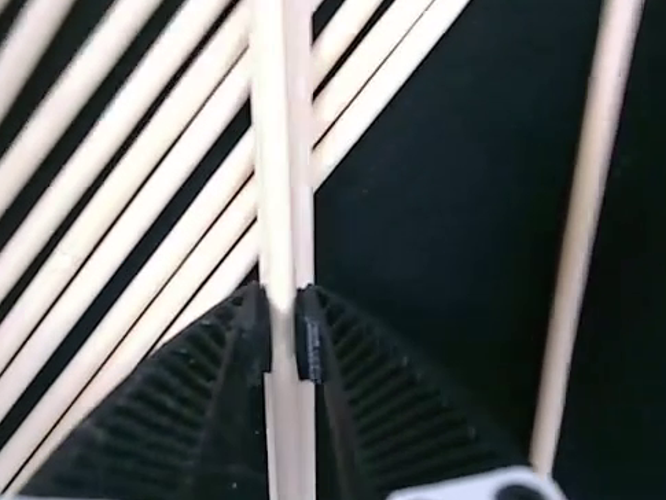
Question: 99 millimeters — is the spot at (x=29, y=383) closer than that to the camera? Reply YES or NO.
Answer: NO.

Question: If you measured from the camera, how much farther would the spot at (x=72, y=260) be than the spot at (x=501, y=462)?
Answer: 48 millimeters.

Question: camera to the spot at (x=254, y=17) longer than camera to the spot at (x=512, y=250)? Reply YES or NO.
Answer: NO.

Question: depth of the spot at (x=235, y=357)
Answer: 112 millimeters.

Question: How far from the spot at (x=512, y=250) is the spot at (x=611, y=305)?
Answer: 29 millimeters.

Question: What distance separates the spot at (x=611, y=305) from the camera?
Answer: 148 millimeters.

